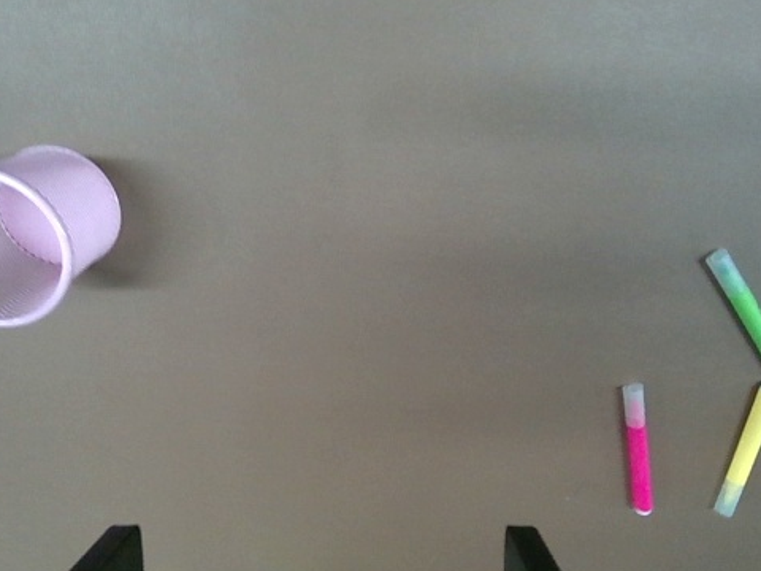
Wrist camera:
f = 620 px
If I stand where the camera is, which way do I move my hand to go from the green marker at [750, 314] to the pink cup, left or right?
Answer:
left
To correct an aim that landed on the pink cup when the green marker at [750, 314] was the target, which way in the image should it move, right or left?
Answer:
right
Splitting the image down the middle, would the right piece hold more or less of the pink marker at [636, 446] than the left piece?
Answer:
more
